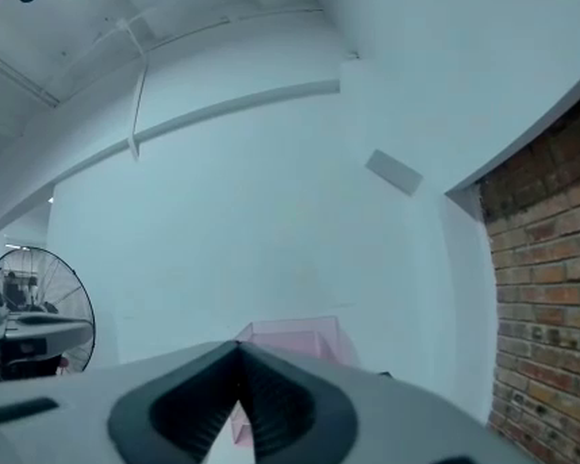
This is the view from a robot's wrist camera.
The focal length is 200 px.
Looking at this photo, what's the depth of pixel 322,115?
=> The camera is 93.8 centimeters from pixel 322,115.
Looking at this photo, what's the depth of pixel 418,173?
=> The camera is 70.7 centimeters from pixel 418,173.
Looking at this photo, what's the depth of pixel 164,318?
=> The camera is 76.2 centimeters from pixel 164,318.
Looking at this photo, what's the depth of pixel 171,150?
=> The camera is 94.2 centimeters from pixel 171,150.
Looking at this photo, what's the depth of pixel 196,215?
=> The camera is 85.5 centimeters from pixel 196,215.
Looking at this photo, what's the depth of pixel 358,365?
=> The camera is 70.3 centimeters from pixel 358,365.
